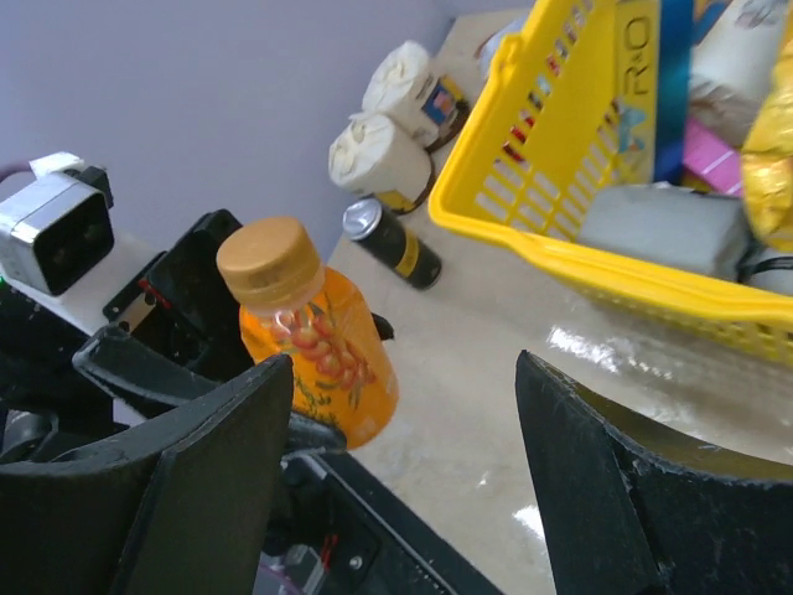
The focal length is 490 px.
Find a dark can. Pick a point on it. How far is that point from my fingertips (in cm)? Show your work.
Where the fingertips would meet: at (401, 363), depth ~ 14.9 cm
Dark can: at (397, 243), depth ~ 58.2 cm
Forward = object depth - fingertip depth = 58.2 - 14.9 = 43.3 cm
Right of the fingertips ~ -1.0 cm
Down from the fingertips ~ -9.1 cm
Total distance = sqrt(forward**2 + right**2 + down**2) = sqrt(43.3**2 + (-1.0)**2 + (-9.1)**2) = 44.3 cm
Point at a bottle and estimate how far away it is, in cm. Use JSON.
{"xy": [332, 360], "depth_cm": 21.4}
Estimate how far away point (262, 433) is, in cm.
11.8
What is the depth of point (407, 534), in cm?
55.4
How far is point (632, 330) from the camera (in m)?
0.479
